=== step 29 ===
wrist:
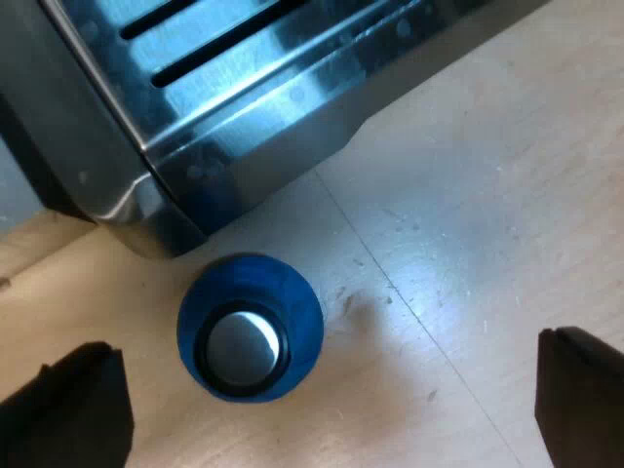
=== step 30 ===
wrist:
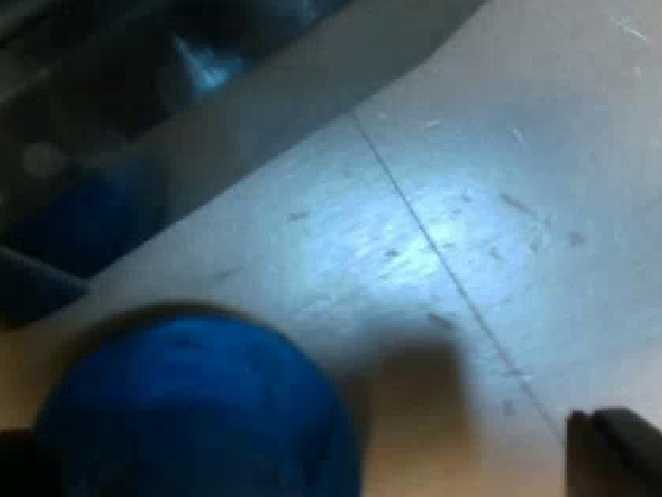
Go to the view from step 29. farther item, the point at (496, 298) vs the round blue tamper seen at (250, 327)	the point at (496, 298)
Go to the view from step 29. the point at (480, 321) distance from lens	22.5 cm
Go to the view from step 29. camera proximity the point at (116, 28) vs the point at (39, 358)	the point at (116, 28)
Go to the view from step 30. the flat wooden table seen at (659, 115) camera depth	15.8 cm
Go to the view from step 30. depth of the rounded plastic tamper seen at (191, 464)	10.7 cm
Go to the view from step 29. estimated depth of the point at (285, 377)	20.0 cm
